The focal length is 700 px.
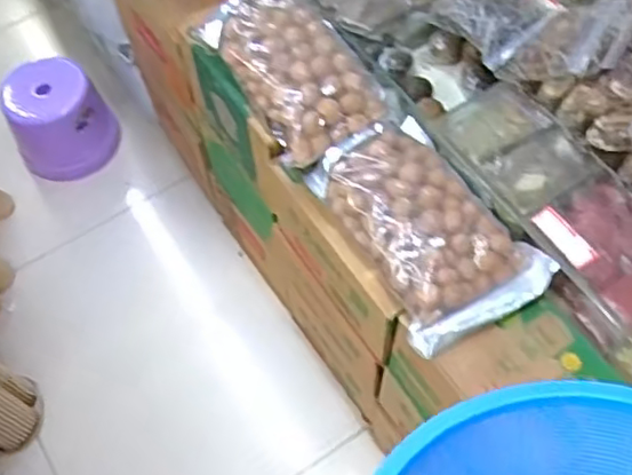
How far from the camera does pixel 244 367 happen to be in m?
2.01

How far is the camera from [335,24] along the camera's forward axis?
1.09 m

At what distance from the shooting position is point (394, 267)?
3.032ft

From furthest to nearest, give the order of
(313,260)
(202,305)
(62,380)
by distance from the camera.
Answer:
1. (202,305)
2. (62,380)
3. (313,260)

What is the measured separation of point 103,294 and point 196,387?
1.257ft

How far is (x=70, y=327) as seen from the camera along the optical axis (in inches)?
68.55

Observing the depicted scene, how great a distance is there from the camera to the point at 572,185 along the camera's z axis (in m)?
0.96

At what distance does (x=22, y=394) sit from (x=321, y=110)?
2.949 feet

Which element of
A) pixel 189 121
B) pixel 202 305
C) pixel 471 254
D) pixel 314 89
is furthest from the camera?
pixel 202 305

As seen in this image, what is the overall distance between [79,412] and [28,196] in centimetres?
56.6

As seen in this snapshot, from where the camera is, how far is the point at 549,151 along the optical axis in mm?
979

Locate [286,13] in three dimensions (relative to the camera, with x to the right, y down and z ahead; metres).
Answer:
(-0.046, -0.344, 1.079)

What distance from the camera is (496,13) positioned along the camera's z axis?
101.6 centimetres

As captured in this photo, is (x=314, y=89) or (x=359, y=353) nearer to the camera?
(x=314, y=89)

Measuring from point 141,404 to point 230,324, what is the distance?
32.2cm

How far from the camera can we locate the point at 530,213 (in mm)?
937

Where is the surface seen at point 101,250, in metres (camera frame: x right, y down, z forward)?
(-0.538, 0.032, 1.755)

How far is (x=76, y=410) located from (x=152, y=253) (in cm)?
44.5

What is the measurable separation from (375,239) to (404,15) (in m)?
0.43

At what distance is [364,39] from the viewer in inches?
43.41

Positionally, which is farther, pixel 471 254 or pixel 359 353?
pixel 359 353

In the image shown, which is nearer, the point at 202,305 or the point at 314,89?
the point at 314,89

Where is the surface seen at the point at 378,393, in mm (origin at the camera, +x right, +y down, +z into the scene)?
(112, 276, 1241)
